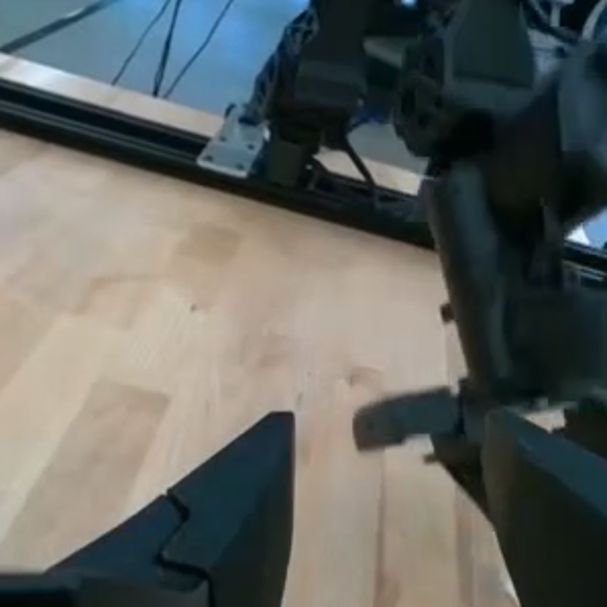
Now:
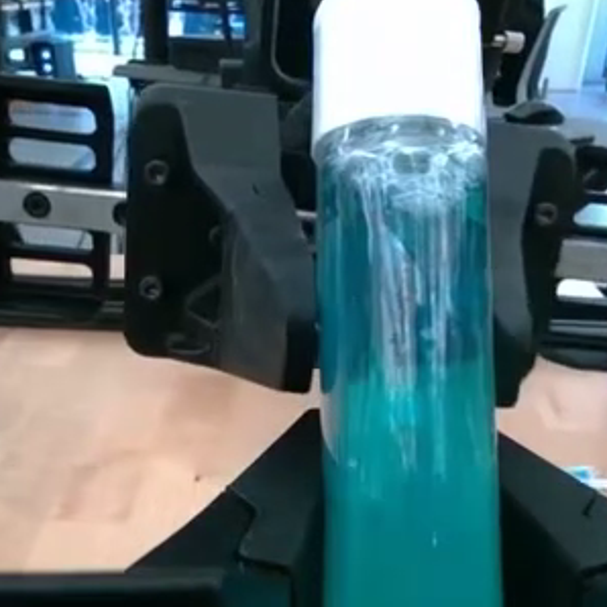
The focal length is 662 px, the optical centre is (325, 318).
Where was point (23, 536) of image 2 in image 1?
[41, 320]
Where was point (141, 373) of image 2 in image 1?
[159, 212]
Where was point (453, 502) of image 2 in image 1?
moved
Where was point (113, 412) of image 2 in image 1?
[130, 237]
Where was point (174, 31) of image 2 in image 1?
out of view
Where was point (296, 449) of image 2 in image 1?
on the gripper
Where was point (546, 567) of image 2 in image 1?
on the gripper
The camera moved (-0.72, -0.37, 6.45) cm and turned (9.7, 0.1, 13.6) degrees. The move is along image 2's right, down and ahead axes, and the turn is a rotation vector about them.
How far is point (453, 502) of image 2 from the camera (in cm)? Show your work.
In image 1: it moved, so can't triangulate
Depth ≈ 7.3 cm
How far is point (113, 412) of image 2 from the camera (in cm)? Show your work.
In image 1: (130, 237)
Lens distortion: small
With the camera's turn undone = (130, 237) rotated by (-9.7, -0.1, -13.6) degrees = (129, 397)
Parallax in x = 129 − 113 = 16 px
Pixels from centre = 129 − 325 = -196 px
Depth = (focal length × move right − pixels from centre × move ahead) / parallax = (662 × (-0.72) − (-196) × 6.45) / 16 = (-476.64 − (-1264.2)) / 16 = 787.56 / 16 = 49.2 cm
